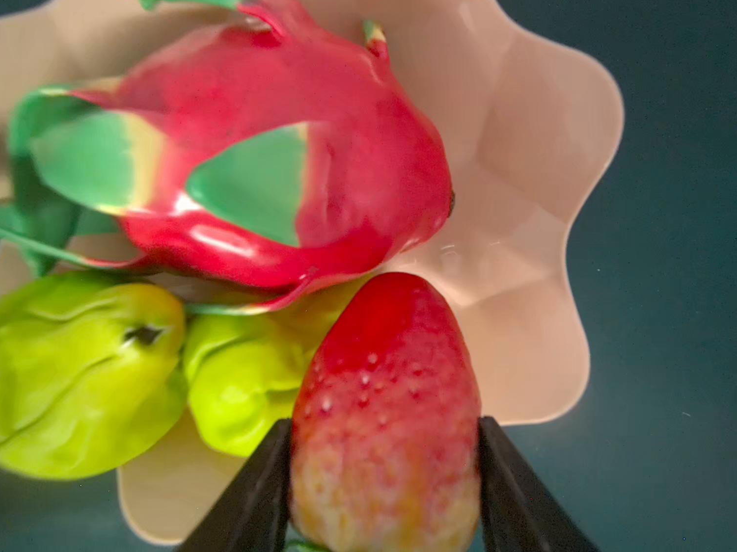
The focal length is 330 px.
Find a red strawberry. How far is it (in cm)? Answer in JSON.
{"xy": [385, 415], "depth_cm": 8.0}
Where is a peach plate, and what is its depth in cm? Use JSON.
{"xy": [500, 262], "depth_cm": 15.6}
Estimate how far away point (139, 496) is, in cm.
13.3
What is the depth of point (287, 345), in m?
0.12
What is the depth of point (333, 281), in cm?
10.5
